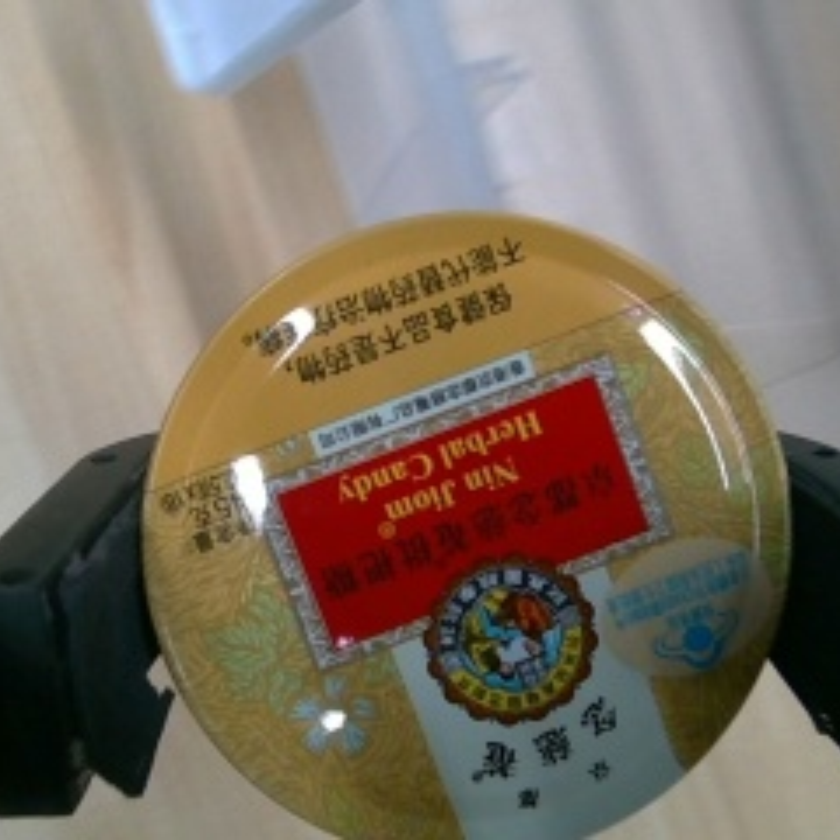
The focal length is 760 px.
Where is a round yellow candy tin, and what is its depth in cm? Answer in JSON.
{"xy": [467, 526], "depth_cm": 7.7}
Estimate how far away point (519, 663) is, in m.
0.08
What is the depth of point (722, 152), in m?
0.26
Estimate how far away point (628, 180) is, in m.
0.25
